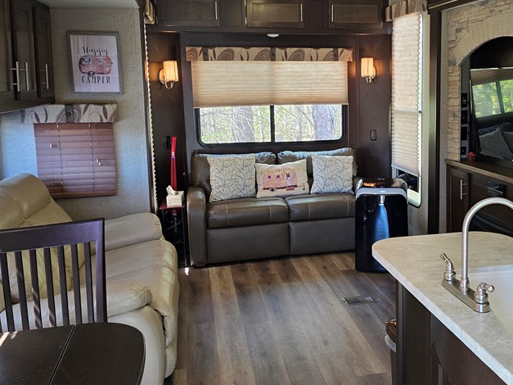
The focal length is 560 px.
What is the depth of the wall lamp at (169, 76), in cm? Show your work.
Opposite edges: (168, 60), (168, 88)
Physical span ≈ 27.3 cm
Apparent span = 88 − 60 = 28 px
Distance from the camera = focal length × physical span / apparent span = 560 × 27.3 / 28 = 546.0 cm
